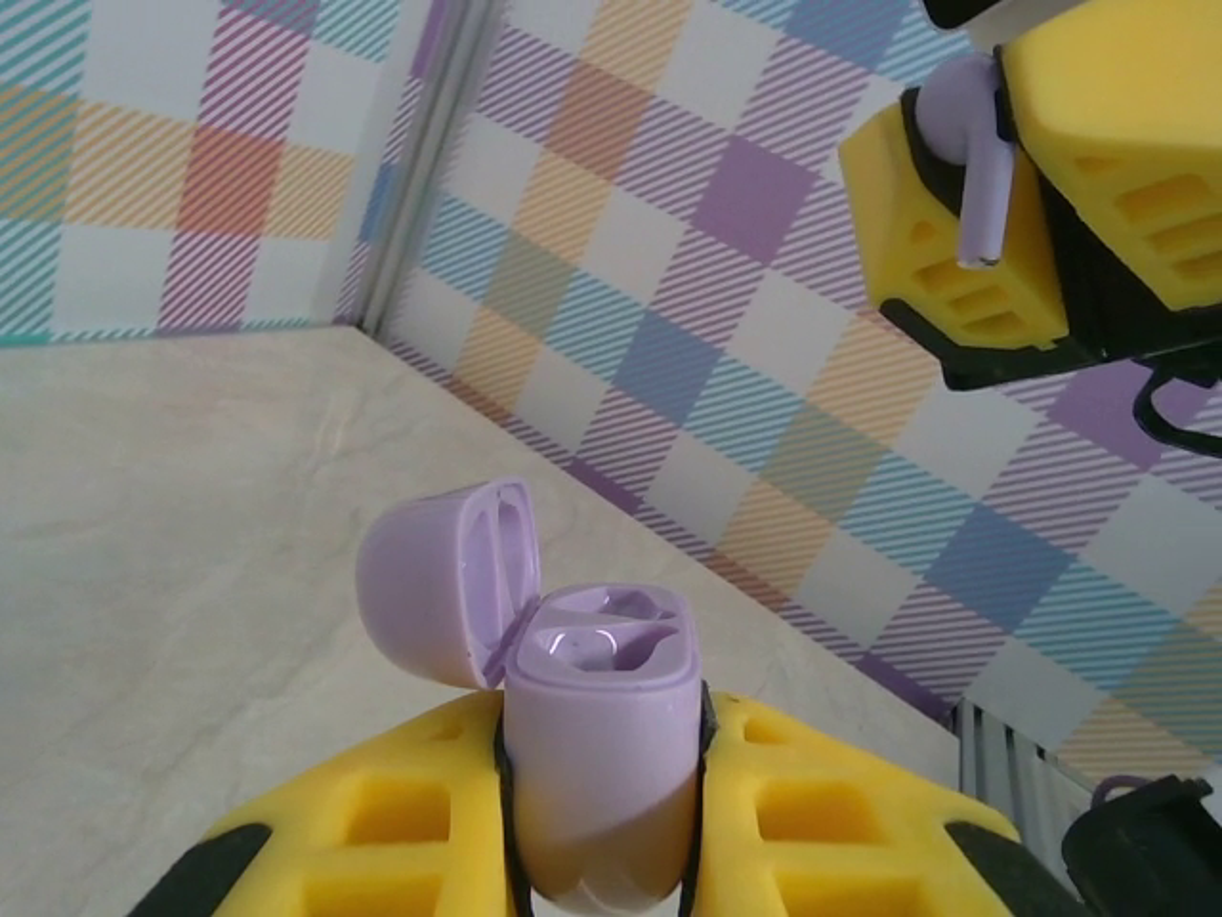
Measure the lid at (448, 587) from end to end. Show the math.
Actual span: about 2.1 cm
Edges: (448, 493), (448, 682)
Apparent span = 682 - 493 = 189 px
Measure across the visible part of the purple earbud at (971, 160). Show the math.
Actual span: about 3.1 cm
Edges: (949, 59), (994, 265)
Apparent span = sqrt((994 - 949)^2 + (265 - 59)^2) = 211 px
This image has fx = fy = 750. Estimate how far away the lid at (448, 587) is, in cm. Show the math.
Depth = focal length * actual span / apparent span = 750 * 2.1 / 189 = 8.3 cm
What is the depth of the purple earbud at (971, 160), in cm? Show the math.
Depth = focal length * actual span / apparent span = 750 * 3.1 / 211 = 11.0 cm
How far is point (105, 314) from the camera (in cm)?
59.7
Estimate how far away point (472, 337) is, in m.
0.837
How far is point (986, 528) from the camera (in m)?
0.652
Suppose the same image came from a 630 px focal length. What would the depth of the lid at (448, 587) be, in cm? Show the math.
Depth = focal length * actual span / apparent span = 630 * 2.1 / 189 = 7.0 cm
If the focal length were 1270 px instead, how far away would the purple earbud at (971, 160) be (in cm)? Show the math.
Depth = focal length * actual span / apparent span = 1270 * 3.1 / 211 = 18.7 cm
